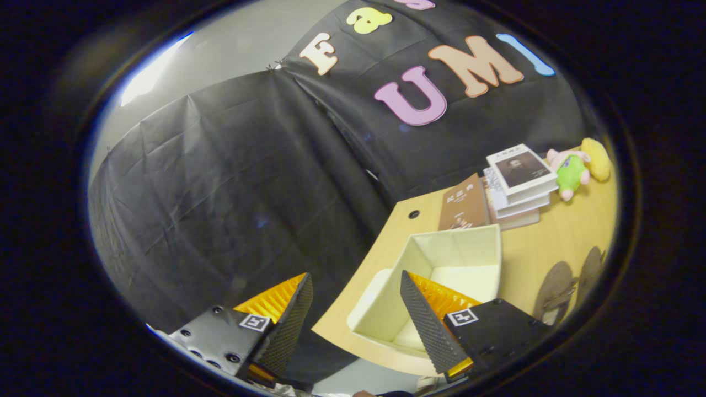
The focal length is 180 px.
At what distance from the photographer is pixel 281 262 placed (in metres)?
0.678

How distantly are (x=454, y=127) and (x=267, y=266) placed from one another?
3.563 feet

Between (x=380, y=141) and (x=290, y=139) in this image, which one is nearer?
(x=290, y=139)

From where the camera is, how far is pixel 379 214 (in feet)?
3.272

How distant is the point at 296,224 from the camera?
757mm

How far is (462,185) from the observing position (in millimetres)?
584

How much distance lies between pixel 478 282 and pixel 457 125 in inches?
29.43

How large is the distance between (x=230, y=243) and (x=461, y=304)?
76.1 cm

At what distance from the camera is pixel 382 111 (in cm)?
81.9

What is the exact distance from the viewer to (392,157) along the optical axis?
3.188 ft

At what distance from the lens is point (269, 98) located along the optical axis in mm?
770

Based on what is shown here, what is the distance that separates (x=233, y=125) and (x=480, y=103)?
115.1cm

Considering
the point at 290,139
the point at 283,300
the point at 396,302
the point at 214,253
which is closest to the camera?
the point at 283,300

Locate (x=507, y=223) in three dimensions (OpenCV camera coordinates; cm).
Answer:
(39.8, 5.5, 35.5)

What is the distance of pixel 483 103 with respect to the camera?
0.510 meters

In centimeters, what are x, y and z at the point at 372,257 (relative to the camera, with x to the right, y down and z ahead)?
(6.2, 23.6, 69.2)

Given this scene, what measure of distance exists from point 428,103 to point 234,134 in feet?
3.045

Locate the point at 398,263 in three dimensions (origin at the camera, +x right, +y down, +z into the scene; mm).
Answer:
(80, 127, 326)

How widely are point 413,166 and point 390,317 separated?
2.819 feet

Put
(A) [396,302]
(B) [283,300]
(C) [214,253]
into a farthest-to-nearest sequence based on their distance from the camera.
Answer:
(C) [214,253]
(A) [396,302]
(B) [283,300]

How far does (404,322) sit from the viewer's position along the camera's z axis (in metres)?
0.314

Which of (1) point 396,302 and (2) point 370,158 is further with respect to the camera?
(2) point 370,158
